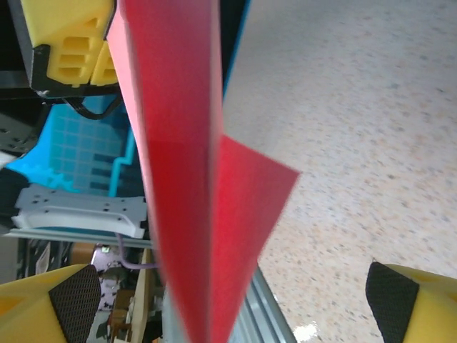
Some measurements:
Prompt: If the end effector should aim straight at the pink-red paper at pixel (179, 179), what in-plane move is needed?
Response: Aligning the claw with the pink-red paper at pixel (179, 179) in the end effector's frame takes 0.6 inches to the left and 1.5 inches up.

